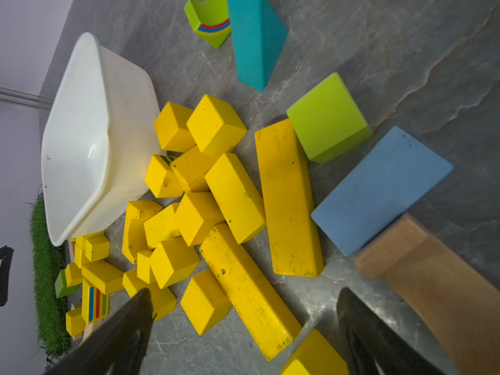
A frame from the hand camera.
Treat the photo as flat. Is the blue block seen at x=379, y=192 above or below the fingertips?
Above

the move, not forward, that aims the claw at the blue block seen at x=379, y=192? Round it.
Right 0.07 m, up 0.04 m

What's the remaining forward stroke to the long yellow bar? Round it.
0.04 m

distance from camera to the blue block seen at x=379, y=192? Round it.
0.10 m

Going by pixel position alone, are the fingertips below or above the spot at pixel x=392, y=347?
Above

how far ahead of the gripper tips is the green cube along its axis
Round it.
0.04 m

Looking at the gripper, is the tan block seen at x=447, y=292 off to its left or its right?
Right

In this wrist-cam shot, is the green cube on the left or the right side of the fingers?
Right

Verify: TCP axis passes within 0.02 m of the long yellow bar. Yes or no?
No

